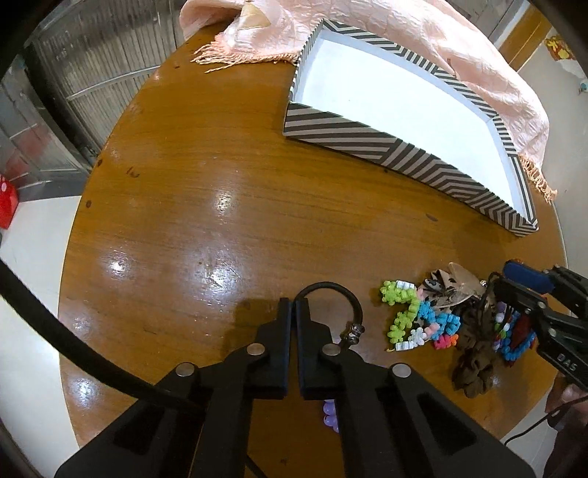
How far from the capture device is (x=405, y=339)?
0.432 feet

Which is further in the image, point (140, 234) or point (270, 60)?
point (270, 60)

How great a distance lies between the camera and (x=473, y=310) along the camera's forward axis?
0.423 ft

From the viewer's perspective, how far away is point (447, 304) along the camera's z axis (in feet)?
0.41

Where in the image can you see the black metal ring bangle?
(333, 291)

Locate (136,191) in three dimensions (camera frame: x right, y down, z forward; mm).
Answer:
(-116, -41, 133)

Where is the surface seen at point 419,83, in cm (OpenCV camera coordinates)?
(17.9, -23.5, 22.3)

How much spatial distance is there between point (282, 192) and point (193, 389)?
0.13 metres

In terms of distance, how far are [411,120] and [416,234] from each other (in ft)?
0.44

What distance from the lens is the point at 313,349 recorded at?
0.270 feet

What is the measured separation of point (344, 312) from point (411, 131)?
18.9 centimetres

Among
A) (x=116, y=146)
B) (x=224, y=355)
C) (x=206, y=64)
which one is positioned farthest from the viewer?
(x=206, y=64)

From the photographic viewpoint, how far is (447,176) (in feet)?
0.48

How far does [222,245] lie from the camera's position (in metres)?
0.13

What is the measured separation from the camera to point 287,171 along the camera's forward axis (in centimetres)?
15.4

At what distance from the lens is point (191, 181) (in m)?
0.14

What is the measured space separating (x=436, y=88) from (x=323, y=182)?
294mm

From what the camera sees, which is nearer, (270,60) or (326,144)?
(326,144)
